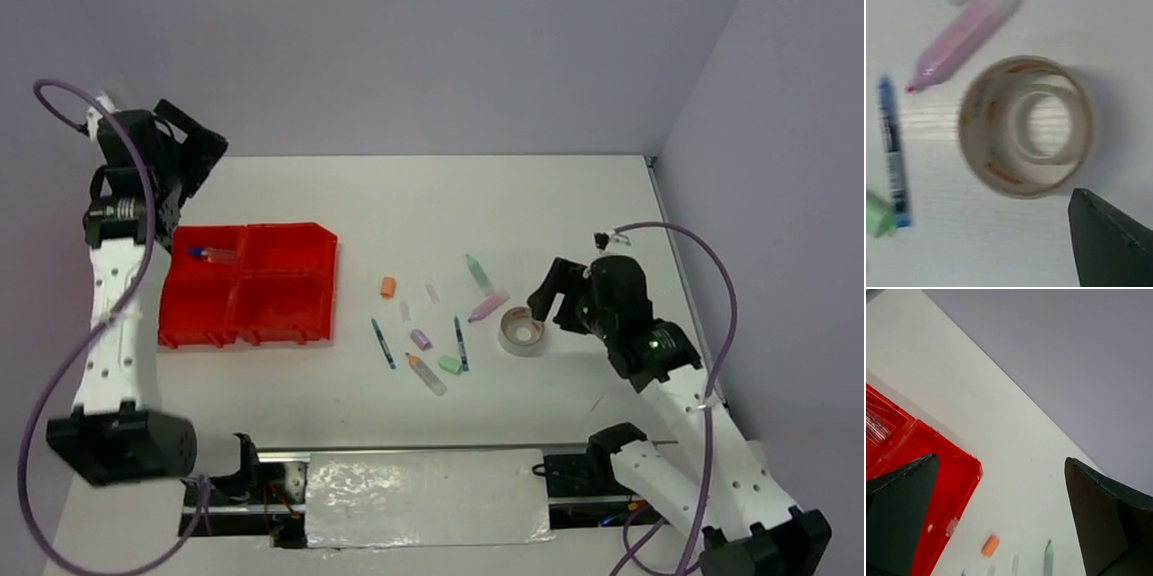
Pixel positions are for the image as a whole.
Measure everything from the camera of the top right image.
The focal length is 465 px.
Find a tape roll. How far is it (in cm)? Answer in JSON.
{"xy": [1025, 125], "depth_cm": 31.7}
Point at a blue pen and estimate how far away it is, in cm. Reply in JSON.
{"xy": [890, 148], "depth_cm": 35.7}
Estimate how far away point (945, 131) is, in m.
0.342
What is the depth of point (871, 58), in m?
0.368
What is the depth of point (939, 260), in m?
0.345
